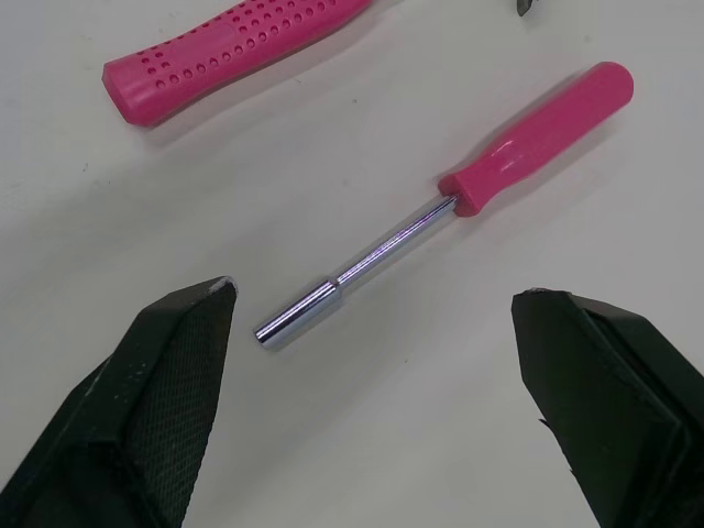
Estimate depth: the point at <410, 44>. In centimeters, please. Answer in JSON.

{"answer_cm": 16.5}

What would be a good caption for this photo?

A pink-handled tool with a metal shaft lies on a white surface between two dark gripper fingers.

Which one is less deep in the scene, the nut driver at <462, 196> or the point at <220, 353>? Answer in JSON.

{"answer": "point at <220, 353>"}

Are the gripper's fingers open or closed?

The fingers are open, with a wide gap between them.

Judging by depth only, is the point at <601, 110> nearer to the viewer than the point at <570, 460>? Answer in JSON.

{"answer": false}

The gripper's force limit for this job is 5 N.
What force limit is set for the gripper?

5 N

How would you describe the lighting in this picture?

The lighting is soft and somewhat dim, with faint shadows on the white surface.

